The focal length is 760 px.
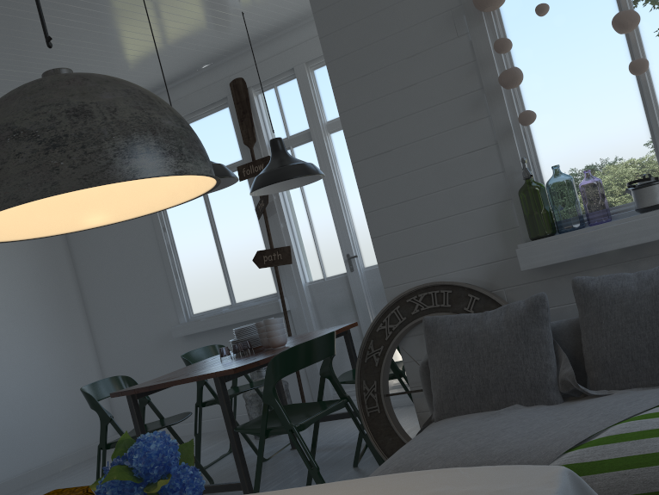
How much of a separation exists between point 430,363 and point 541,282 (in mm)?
770

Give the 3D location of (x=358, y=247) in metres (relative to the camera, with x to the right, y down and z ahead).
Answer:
(0.27, 0.00, 7.19)

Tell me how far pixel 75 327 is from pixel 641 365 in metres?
7.25

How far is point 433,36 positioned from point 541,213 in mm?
3121

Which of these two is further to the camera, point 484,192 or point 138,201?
point 484,192

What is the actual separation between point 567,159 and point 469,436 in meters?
1.59

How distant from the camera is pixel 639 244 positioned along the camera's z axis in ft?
11.9

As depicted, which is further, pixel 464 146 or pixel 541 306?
pixel 464 146

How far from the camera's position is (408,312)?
4239 mm

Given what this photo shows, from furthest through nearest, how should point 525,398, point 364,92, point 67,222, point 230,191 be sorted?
point 230,191
point 364,92
point 525,398
point 67,222

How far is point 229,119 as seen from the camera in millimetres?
7828

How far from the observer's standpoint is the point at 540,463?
2620 mm

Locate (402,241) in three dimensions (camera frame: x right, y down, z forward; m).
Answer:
(0.41, -0.03, 4.29)

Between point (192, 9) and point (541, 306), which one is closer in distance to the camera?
point (541, 306)

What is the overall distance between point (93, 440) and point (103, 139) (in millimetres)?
7965

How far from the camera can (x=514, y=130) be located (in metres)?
3.92

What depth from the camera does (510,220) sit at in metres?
3.96

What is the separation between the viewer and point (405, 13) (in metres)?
4.15

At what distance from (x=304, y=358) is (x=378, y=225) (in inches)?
34.0

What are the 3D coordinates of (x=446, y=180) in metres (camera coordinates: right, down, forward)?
(0.63, -0.36, 4.12)

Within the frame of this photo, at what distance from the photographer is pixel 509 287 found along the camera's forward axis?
4.00 metres

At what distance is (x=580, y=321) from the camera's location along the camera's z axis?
11.0 ft

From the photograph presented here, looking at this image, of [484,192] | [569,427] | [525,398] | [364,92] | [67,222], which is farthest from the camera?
[364,92]
